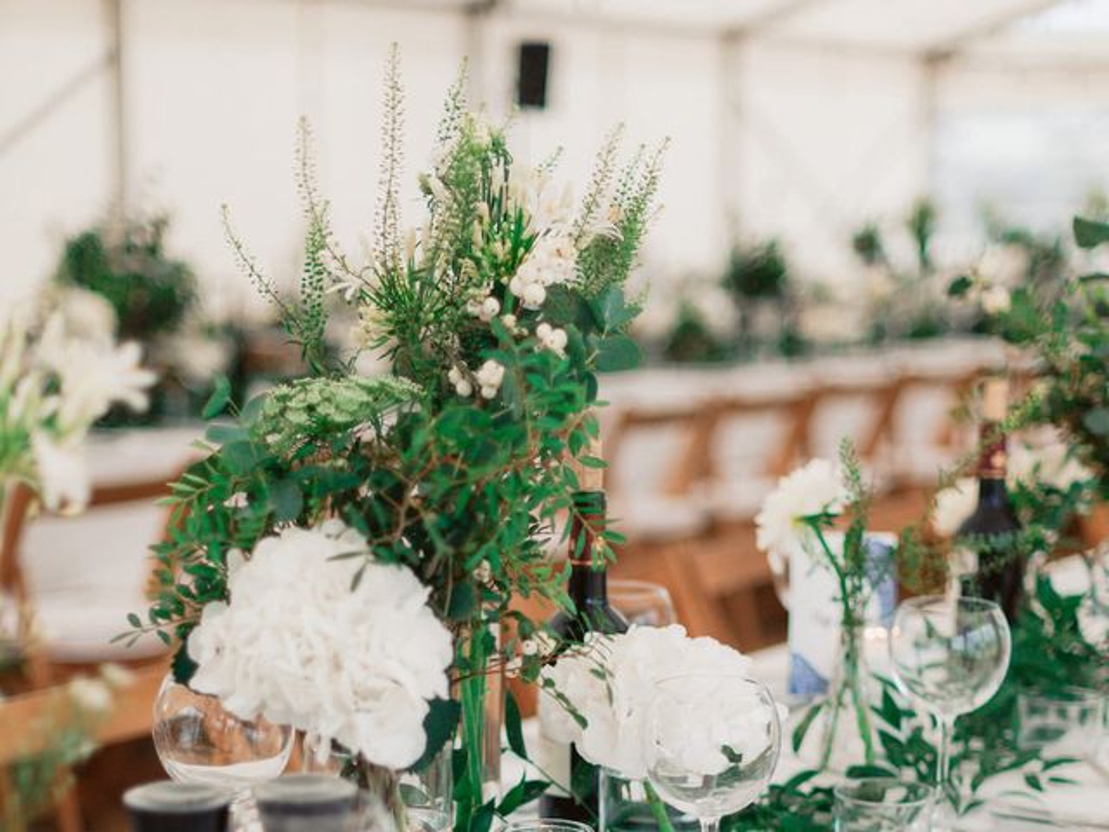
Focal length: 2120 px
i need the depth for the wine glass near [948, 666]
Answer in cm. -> 159.5 cm.
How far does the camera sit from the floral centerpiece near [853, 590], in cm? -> 171.6 cm.
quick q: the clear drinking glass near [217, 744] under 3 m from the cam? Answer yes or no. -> Yes.
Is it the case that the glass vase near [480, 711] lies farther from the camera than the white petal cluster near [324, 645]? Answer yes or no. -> Yes.
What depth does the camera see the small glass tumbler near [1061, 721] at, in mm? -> 1769 mm.
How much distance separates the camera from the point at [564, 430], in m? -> 1.313 m.
